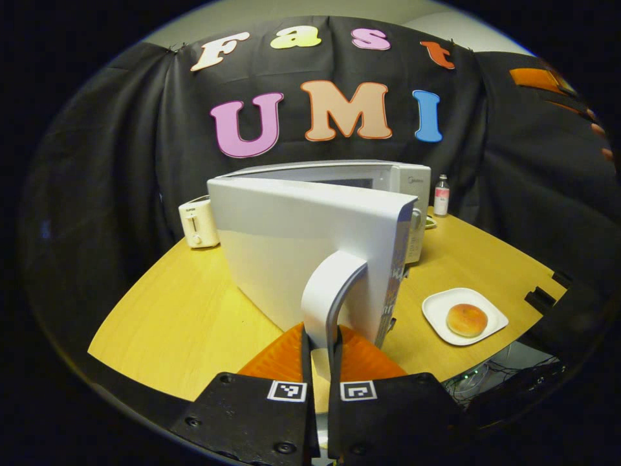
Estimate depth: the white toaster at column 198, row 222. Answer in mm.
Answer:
568 mm.
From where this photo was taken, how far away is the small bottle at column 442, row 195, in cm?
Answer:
64.2 cm.
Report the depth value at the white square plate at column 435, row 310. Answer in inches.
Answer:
10.7 in.
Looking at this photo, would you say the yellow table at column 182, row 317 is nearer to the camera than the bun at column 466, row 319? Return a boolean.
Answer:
False
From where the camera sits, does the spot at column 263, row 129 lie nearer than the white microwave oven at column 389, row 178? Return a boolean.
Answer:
False
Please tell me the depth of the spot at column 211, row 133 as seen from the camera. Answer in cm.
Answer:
66.3 cm.
